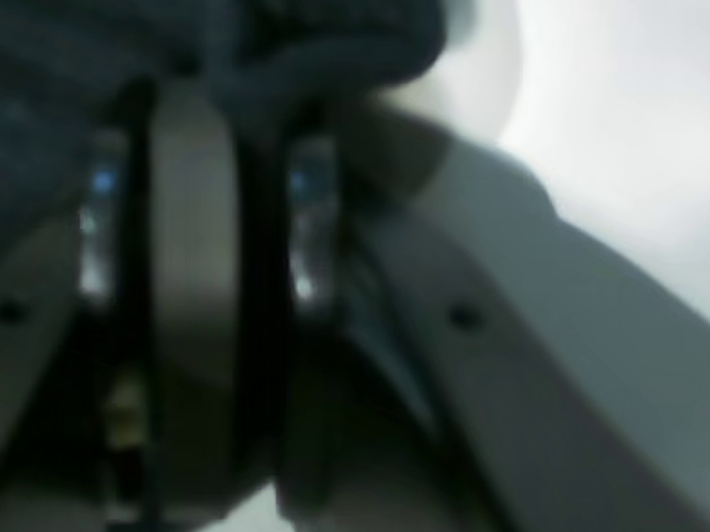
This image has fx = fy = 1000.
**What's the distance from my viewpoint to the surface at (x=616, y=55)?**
111 mm

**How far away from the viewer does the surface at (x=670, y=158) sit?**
111 mm

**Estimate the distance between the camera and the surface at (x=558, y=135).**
115 mm

